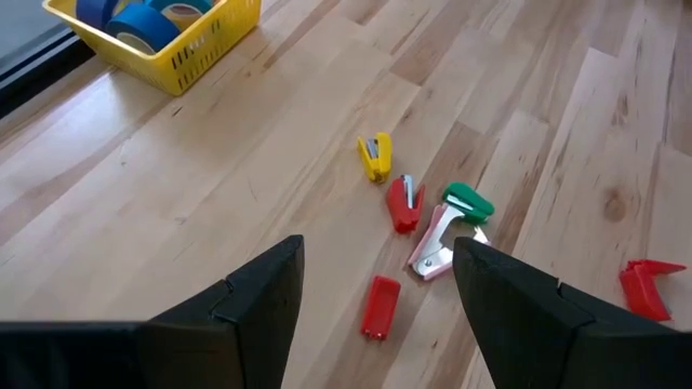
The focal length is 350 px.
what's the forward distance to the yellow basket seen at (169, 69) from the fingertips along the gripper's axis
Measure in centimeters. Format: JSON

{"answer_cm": 19.7}

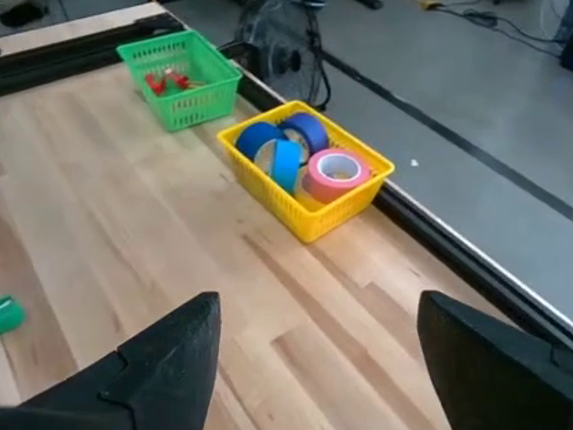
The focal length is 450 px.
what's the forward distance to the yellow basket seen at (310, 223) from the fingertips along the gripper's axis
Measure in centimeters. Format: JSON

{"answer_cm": 28.6}

